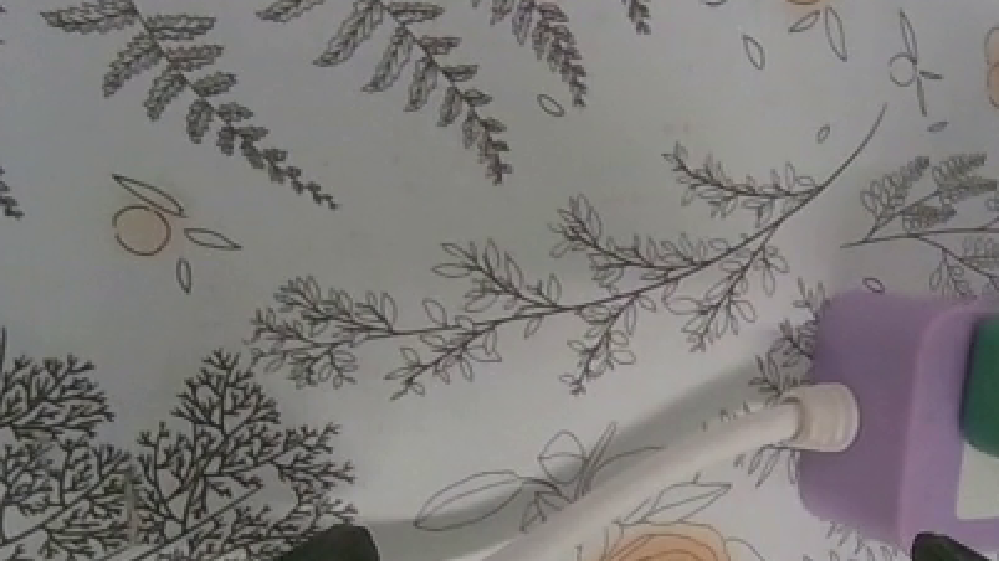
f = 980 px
Which gripper side, left or right, should face away from the strip at (890, 413) for a sideways push, as the camera sees it? Format: JSON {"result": "left"}
Which side, right or left, should the arm veer to deliberately nudge the strip at (890, 413)? Format: JSON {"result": "right"}
